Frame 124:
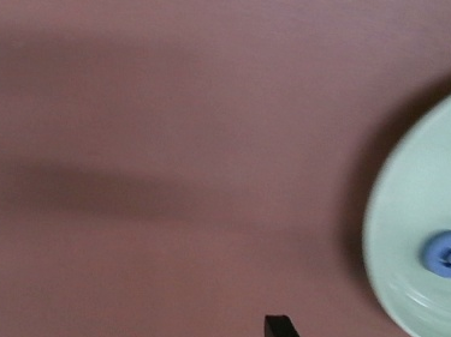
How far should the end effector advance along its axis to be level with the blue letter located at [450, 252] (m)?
About 0.131 m.
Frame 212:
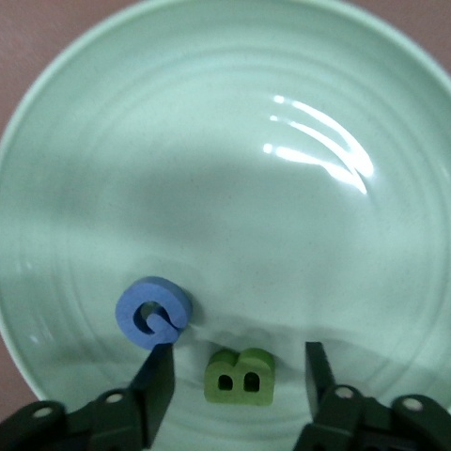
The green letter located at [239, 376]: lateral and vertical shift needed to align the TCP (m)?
About 0.001 m to the right and 0.002 m down.
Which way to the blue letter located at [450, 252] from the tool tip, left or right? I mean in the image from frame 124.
Easy: right.
